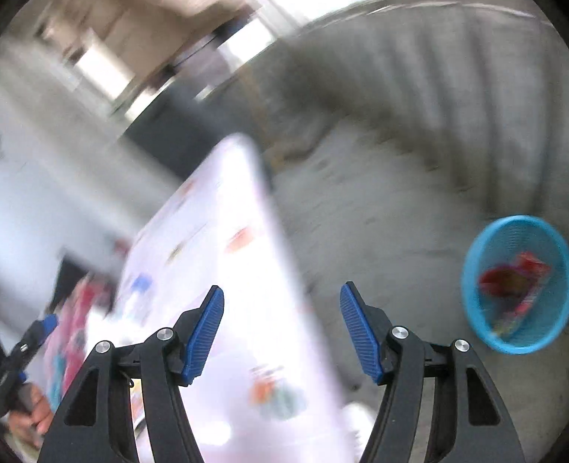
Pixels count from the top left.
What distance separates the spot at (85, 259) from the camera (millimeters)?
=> 1706 millimeters.
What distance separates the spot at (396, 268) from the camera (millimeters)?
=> 607 millimeters.
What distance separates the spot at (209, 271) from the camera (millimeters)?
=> 305 millimeters.
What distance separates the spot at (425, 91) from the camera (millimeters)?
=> 473 millimeters.
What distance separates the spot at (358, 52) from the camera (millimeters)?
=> 601 millimeters.
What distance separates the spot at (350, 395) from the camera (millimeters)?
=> 477 millimeters.
